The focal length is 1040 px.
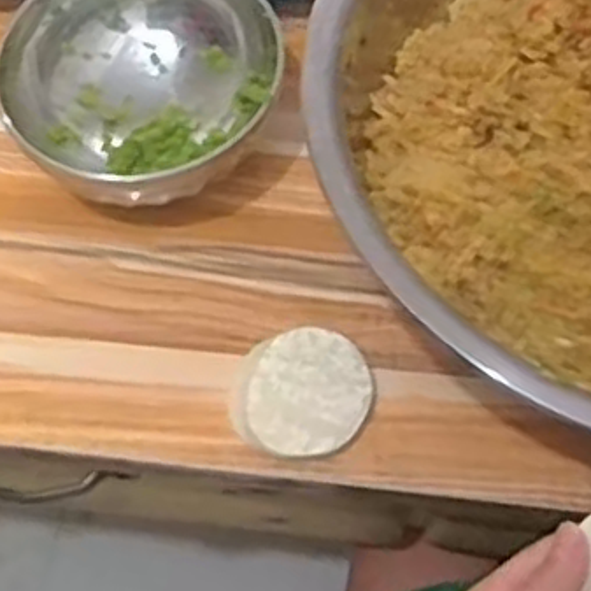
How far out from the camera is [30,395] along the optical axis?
534mm

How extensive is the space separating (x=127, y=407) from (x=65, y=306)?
7.0cm

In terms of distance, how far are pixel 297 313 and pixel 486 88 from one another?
0.504 feet

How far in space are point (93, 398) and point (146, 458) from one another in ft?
0.139

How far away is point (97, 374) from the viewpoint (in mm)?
538

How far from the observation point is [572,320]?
1.669 feet

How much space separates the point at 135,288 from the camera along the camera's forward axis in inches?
21.98

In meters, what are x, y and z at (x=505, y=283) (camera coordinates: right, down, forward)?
(0.102, -0.006, 0.504)

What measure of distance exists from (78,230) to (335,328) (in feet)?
0.510

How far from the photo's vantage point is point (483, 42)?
0.543 m

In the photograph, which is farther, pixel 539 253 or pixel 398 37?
pixel 398 37

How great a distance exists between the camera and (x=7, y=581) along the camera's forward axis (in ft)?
3.729

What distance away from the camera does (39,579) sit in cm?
113.7

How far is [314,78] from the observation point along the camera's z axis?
0.475 metres

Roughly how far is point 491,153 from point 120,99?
0.216 metres

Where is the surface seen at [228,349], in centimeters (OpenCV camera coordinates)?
(-3.5, 2.8, 54.1)

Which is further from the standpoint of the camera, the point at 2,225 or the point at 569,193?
the point at 2,225

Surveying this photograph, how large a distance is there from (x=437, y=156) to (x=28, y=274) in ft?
0.755

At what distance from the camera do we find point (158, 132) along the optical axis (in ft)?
1.873

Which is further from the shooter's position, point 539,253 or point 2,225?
point 2,225

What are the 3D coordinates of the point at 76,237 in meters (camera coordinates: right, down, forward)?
(-0.122, -0.032, 0.574)
